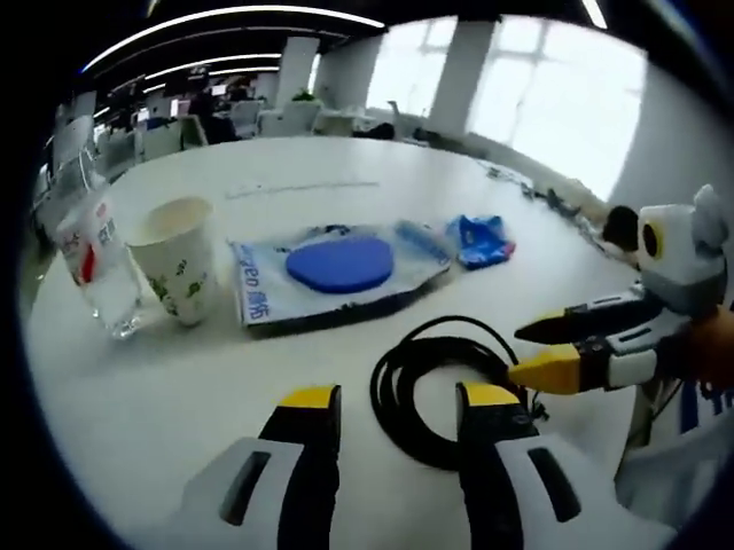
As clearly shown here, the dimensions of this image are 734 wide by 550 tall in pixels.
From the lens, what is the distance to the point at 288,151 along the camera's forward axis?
560 millimetres

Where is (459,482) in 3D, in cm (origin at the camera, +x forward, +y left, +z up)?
(10.6, -4.1, -12.1)

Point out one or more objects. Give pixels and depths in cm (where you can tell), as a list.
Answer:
- clear bottle (98, 270)
- paper cup (176, 258)
- coiled black cable (442, 390)
- white table (345, 172): 47.5 cm
- blue disc (340, 265): 21.7 cm

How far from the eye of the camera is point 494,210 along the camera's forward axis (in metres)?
0.516

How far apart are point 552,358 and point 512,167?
246.2 cm

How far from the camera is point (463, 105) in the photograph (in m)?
2.121

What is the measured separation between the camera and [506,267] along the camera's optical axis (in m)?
0.317

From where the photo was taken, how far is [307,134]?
1.903 metres

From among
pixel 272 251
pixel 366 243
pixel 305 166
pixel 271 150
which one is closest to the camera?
pixel 272 251

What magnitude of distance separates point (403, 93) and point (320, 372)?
3854 millimetres

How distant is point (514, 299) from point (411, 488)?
0.231 m

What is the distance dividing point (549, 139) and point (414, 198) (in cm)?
216.3

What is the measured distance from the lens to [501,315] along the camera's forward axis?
23.5cm

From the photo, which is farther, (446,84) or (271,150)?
(446,84)

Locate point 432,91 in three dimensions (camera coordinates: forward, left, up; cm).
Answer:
(240.4, -53.6, 248.1)

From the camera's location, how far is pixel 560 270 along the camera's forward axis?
36.8cm

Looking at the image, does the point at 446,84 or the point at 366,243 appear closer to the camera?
the point at 366,243

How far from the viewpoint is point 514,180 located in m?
1.040
